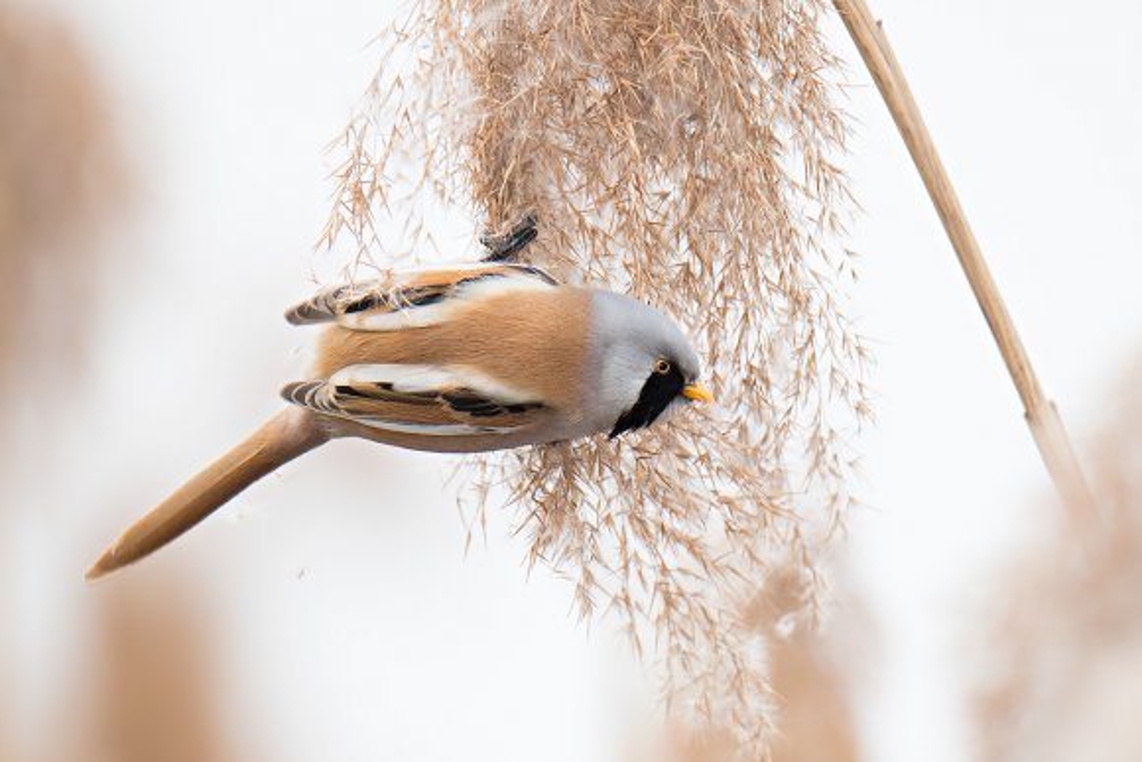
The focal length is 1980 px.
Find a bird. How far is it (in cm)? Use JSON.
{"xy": [447, 377], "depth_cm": 44.3}
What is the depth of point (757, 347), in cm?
44.4
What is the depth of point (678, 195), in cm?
43.5
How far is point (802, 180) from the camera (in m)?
0.44
